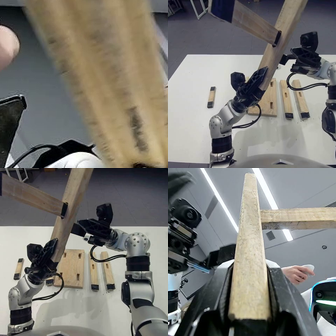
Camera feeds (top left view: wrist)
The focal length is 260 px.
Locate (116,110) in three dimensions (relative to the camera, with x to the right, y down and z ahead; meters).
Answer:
(0.019, 0.016, 0.151)

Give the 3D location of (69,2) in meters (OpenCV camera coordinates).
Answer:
(-0.006, -0.038, 0.127)

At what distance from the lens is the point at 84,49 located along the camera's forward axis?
0.138 metres

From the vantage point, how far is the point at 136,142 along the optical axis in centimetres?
15.8

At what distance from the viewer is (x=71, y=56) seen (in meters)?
0.138

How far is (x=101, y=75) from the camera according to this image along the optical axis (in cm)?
14.4

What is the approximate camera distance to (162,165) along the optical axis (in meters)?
0.163

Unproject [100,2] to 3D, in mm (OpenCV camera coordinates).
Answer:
(8, -40, 127)

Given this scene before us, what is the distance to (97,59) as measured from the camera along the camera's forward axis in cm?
14.0

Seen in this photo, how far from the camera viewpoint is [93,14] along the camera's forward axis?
0.427 ft

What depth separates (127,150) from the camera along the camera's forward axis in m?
0.159

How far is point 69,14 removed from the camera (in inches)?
5.13
